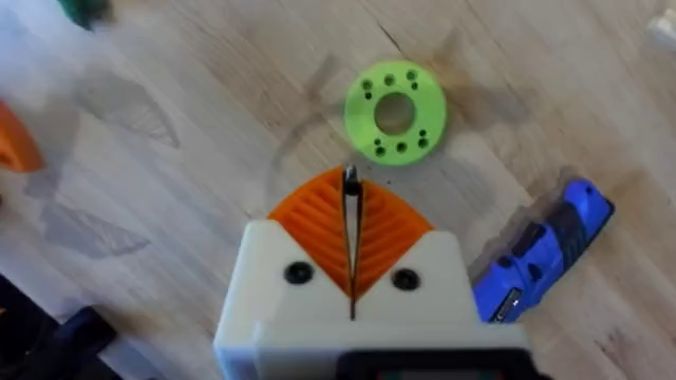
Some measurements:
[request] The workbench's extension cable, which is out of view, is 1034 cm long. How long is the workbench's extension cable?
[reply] 1034 cm
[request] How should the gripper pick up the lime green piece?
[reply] Close the fingers gently on opposite sides of its outer edge and lift straight up.
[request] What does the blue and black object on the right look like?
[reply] A utility knife
[request] How far does the spot @ (350,182) lie from the point of view of this shot, in cm? Answer in JSON.
[reply] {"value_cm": 18.8}
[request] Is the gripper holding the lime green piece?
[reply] No, it isn't
